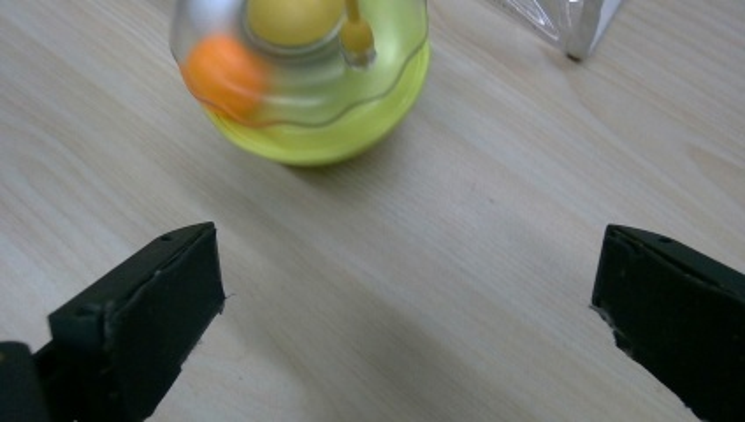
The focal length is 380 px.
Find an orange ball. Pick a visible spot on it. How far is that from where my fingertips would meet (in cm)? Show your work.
Where the fingertips would meet: pixel (402, 233), depth ~ 11.2 cm
Orange ball: pixel (224, 71), depth ~ 12.4 cm
Ahead = object depth - fingertip depth = 12.4 - 11.2 = 1.2 cm
Right of the fingertips ~ -5.7 cm
Down from the fingertips ~ -5.2 cm
Total distance = sqrt(ahead**2 + right**2 + down**2) = sqrt(1.2**2 + (-5.7)**2 + (-5.2)**2) = 7.8 cm
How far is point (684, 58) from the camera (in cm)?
19.7
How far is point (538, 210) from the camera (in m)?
0.168
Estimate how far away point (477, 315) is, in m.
0.154
